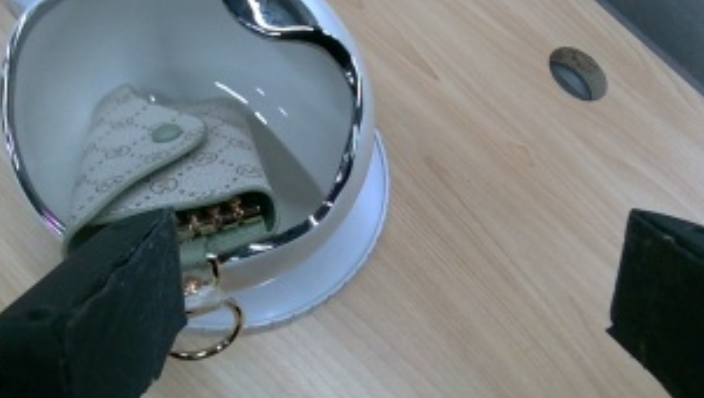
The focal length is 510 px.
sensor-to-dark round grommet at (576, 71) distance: 378 mm.
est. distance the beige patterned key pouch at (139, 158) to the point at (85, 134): 66 mm.
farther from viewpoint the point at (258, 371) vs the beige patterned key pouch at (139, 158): The point at (258, 371).
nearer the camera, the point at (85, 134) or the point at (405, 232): The point at (85, 134).
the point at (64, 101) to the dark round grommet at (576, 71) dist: 337 mm.
